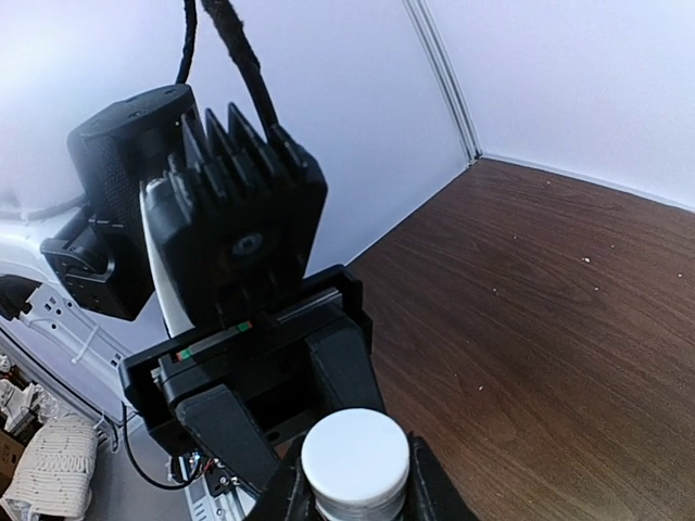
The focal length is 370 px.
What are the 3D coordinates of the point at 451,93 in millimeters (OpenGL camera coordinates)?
(215, 359, -733)

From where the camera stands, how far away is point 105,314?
0.196m

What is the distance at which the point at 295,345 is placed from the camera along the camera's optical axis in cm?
12.2

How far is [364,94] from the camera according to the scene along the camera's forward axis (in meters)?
0.656

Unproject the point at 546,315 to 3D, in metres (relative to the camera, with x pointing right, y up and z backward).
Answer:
(0.245, -0.072, -0.418)

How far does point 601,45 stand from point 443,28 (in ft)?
1.108

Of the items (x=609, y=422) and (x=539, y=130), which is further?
(x=539, y=130)

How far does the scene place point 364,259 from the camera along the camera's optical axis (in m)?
0.679

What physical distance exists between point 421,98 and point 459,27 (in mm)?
176

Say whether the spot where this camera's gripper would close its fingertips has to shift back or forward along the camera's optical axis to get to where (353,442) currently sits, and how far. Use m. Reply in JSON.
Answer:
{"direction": "back", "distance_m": 0.020}

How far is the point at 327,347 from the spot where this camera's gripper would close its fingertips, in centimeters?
3.9

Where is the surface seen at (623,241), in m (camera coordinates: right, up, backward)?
(0.390, 0.024, -0.430)

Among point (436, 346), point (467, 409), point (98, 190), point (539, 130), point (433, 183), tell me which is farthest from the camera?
point (433, 183)

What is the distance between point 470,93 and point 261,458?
30.97 inches

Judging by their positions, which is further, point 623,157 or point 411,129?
point 411,129

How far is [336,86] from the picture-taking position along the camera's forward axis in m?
0.622

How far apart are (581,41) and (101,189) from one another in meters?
0.618

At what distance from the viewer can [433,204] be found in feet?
2.344

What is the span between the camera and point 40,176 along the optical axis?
420mm

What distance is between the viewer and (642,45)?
336 millimetres

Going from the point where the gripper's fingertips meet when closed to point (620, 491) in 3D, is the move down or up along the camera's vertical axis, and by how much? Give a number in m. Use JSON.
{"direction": "down", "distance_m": 0.161}

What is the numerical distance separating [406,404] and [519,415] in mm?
137

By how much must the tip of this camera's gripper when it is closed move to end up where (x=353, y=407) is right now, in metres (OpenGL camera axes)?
(-0.001, 0.006, -0.021)

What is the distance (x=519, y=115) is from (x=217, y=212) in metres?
0.720

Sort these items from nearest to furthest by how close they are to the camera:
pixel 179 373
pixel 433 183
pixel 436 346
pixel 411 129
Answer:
pixel 179 373
pixel 436 346
pixel 411 129
pixel 433 183

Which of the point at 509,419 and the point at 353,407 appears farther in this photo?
the point at 509,419

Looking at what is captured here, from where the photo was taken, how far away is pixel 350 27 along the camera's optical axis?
1.952ft
